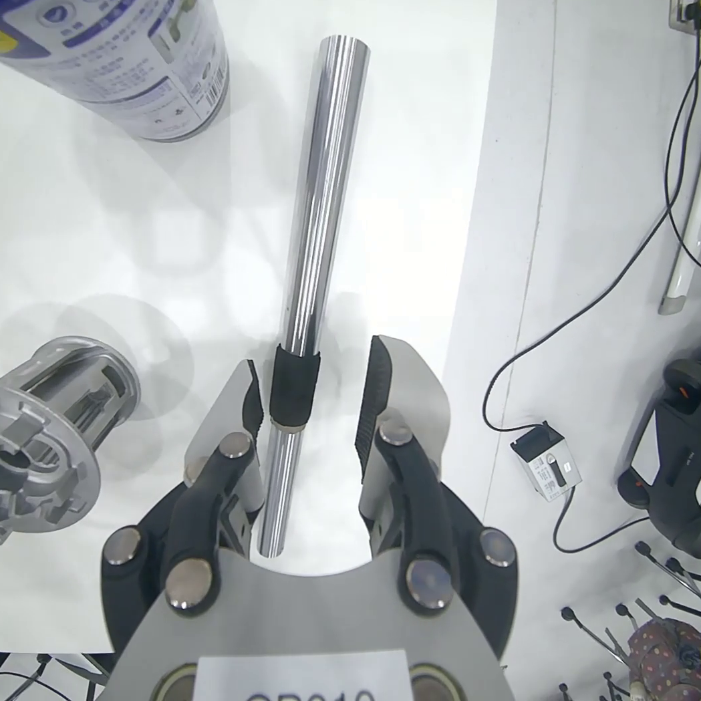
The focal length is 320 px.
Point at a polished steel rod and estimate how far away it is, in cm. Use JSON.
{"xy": [324, 195], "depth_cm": 11.5}
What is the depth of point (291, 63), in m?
0.105
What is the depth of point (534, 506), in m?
1.050
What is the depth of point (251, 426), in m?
0.103
